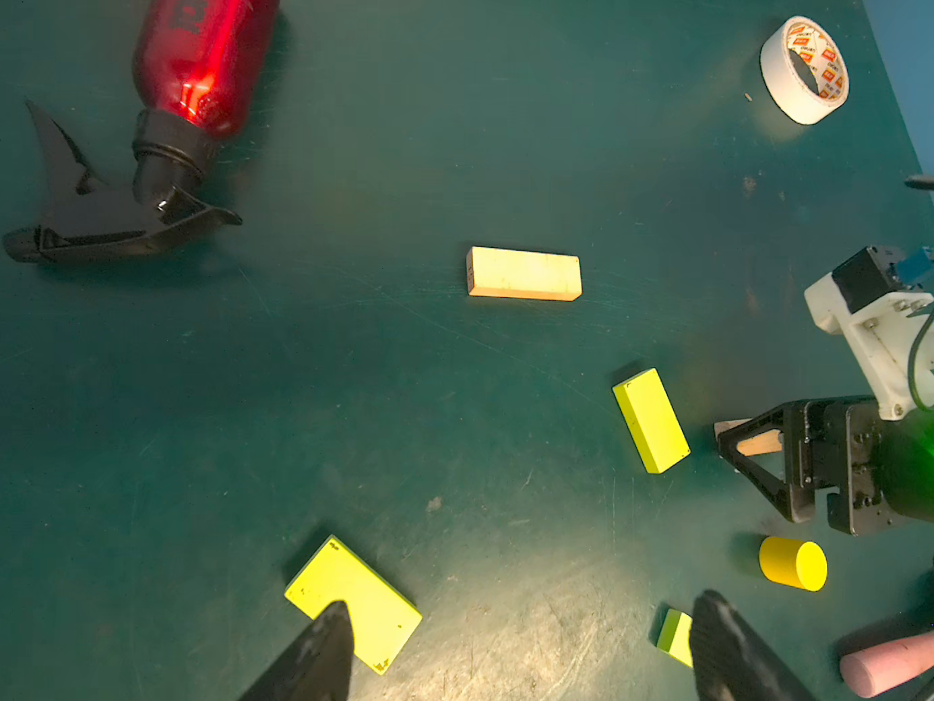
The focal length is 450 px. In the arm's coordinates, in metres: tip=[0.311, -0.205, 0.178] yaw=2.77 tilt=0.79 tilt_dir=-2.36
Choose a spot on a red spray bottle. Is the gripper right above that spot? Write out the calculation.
Red spray bottle: at (211, 16)
Going straight down, the gripper lands at: (397, 530)
Error right in the picture ≈ -0.105 m
Error up in the picture ≈ 0.222 m
Picture right, in the arm's axes = (cos(yaw), sin(yaw)) = (cos(2.77), sin(2.77)) = (-0.932, 0.363)
Picture up, in the arm's axes = (-sin(yaw), cos(yaw)) = (-0.363, -0.932)
Move = error right · picture right + error up · picture up = -0.105 · (-0.932, 0.363) + 0.222 · (-0.363, -0.932) = (0.017, -0.245) m
Target = tip + move = (0.311, -0.205) + (0.017, -0.245) = (0.328, -0.450) m
Length of the move = √(0.017² + (-0.245)²) = 0.246 m
Lined up (within 0.02 m)? 0.246 ≥ 0.02, so no
